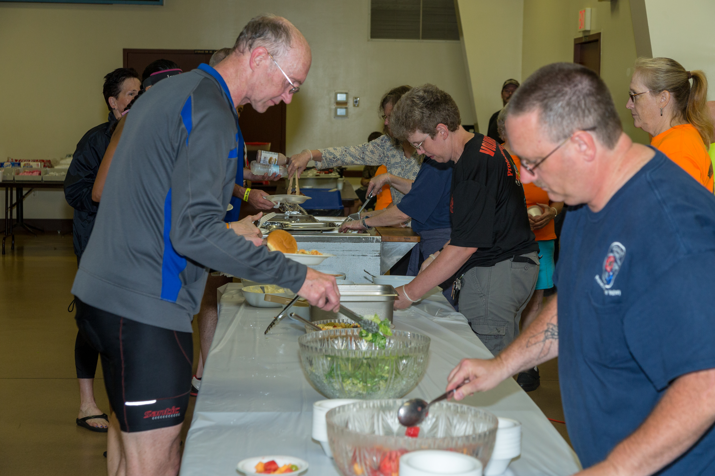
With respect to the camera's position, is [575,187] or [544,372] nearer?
[575,187]

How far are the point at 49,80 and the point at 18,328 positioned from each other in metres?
5.47

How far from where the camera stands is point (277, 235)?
7.43ft

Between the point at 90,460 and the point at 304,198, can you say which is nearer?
the point at 90,460

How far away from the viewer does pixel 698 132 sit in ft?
7.70

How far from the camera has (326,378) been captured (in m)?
1.26

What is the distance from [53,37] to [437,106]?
26.5 feet

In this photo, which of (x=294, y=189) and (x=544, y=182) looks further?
(x=294, y=189)

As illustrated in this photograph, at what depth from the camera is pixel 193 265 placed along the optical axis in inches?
53.0

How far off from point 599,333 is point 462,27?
8022 mm

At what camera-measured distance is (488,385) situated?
1.15 m

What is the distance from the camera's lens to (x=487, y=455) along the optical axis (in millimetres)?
916

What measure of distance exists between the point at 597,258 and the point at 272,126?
8316 mm

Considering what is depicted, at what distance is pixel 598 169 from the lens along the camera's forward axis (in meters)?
0.89

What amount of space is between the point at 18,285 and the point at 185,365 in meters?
4.84

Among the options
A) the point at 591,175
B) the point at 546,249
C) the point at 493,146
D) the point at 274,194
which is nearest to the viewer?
the point at 591,175

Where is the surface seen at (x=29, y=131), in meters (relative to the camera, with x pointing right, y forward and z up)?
(-4.53, 8.61, 1.48)

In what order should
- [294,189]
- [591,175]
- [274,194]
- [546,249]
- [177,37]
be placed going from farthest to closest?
[177,37] → [274,194] → [294,189] → [546,249] → [591,175]

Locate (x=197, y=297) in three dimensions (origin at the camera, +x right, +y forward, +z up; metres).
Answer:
(-0.35, 1.37, -0.13)

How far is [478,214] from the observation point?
2074 millimetres

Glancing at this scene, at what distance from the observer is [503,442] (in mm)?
996

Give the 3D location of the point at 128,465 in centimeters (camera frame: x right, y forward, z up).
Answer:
(-50, 135, -49)

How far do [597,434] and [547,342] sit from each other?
0.78 ft
